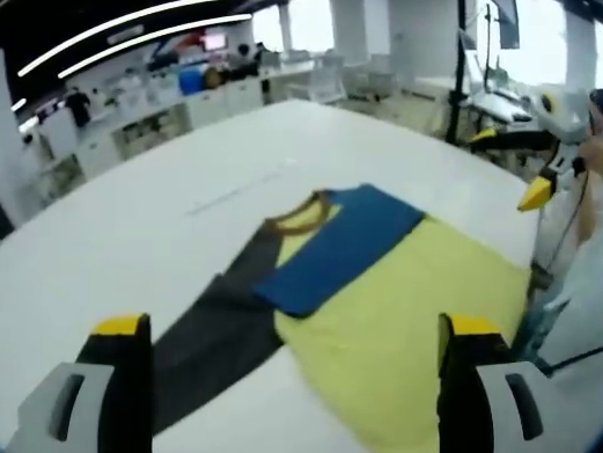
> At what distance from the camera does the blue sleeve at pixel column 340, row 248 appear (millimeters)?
385 mm
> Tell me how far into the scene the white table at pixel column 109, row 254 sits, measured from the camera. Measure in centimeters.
41.2 cm
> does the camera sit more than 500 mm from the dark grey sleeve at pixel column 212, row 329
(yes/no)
No
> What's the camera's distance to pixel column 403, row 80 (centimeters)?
408.7 cm
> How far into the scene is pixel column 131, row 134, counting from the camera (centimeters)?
355.4 cm
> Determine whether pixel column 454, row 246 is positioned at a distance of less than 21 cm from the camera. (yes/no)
No
